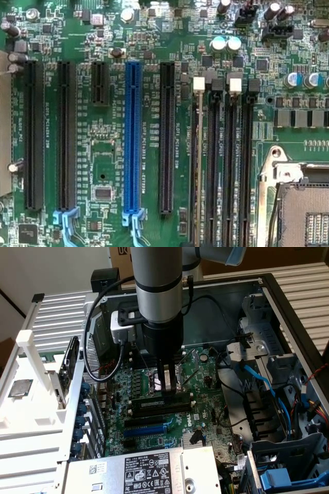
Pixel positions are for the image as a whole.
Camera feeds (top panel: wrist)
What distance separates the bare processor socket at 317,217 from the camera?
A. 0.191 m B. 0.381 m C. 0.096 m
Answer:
A
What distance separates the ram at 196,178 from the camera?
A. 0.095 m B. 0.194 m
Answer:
B
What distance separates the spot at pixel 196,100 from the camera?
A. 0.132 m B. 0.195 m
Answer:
B
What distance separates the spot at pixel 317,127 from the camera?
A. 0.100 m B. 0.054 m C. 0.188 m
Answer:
C
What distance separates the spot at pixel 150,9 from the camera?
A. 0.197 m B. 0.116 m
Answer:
A
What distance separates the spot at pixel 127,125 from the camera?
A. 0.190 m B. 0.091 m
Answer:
A
